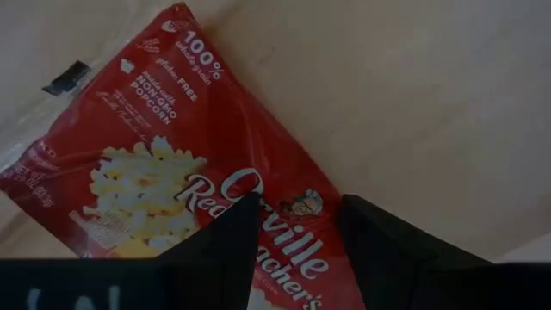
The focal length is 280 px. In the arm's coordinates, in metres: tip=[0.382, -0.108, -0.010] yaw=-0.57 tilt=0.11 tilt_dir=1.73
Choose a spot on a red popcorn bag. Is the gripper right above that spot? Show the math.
Red popcorn bag: at (164, 143)
Spot straight below the gripper: (303, 205)
Gap right in the picture ≈ -0.047 m
Gap up in the picture ≈ 0.028 m
Picture right, in the arm's axes = (cos(yaw), sin(yaw)) = (cos(-0.57), sin(-0.57)) = (0.842, -0.540)
Picture up, in the arm's axes = (-sin(yaw), cos(yaw)) = (0.540, 0.842)
Move = gap right × picture right + gap up × picture up = -0.047 × (0.842, -0.540) + 0.028 × (0.540, 0.842) = (-0.024, 0.049) m
Target = tip + move = (0.382, -0.108) + (-0.024, 0.049) = (0.358, -0.059) m
Length of the move = √((-0.024)² + 0.049²) = 0.055 m
Lined up (within 0.02 m)? 0.055 ≥ 0.02, so no
